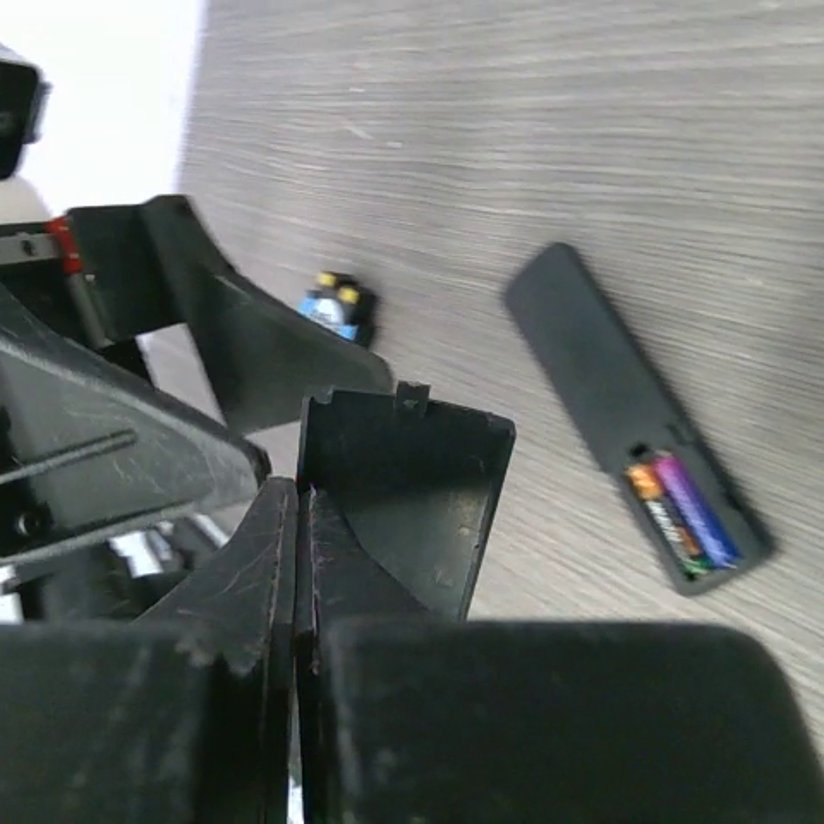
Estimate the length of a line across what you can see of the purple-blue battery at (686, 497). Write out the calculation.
Actual size ≈ 4.4 cm
Edge pixels: (660, 456), (730, 566)
Apparent size = √((730 − 660)² + (566 − 456)²) = 130 px
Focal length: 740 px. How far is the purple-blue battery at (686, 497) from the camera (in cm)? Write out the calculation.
Distance from the camera = focal length × actual size / apparent size = 740 × 4.4 / 130 = 25.0 cm
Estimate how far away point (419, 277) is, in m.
0.40
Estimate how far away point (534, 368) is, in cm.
33.4
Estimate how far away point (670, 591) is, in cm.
28.0
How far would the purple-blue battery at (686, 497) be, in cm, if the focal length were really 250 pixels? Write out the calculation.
Distance from the camera = focal length × actual size / apparent size = 250 × 4.4 / 130 = 8.5 cm
